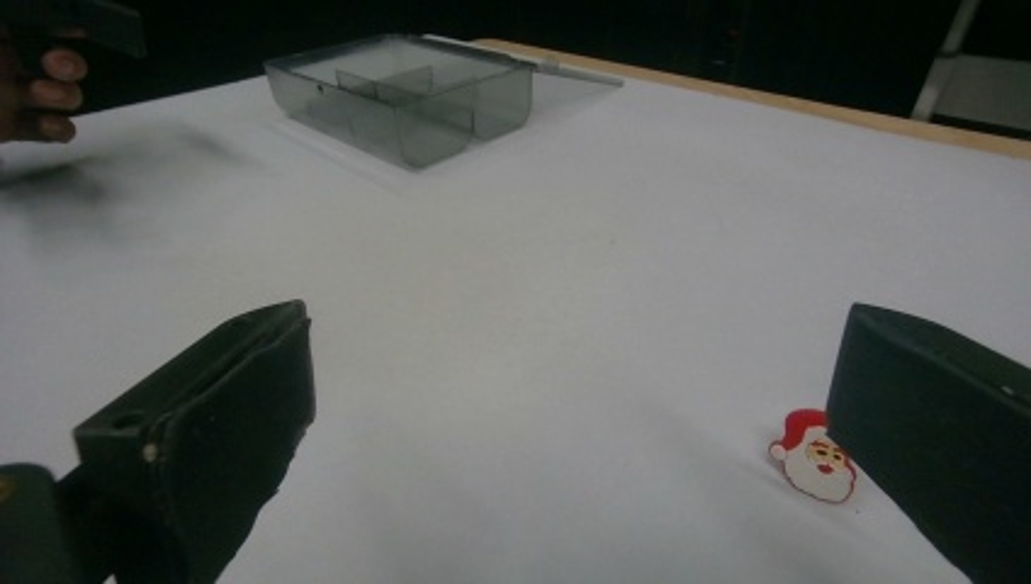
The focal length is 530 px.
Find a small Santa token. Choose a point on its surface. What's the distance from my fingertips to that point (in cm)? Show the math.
Where the fingertips would meet: pixel (556, 322), depth ≈ 11.2 cm
Small Santa token: pixel (813, 461), depth ≈ 15.3 cm
Ahead = object depth - fingertip depth = 15.3 - 11.2 = 4.1 cm
Right of the fingertips ≈ 7.8 cm
Down from the fingertips ≈ 4.3 cm
Straight-line distance = sqrt(ahead^2 + right^2 + down^2) = sqrt(4.1^2 + 7.8^2 + 4.3^2) = 9.8 cm
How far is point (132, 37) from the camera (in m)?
0.308
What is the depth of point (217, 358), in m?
0.067
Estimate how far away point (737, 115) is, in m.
0.411
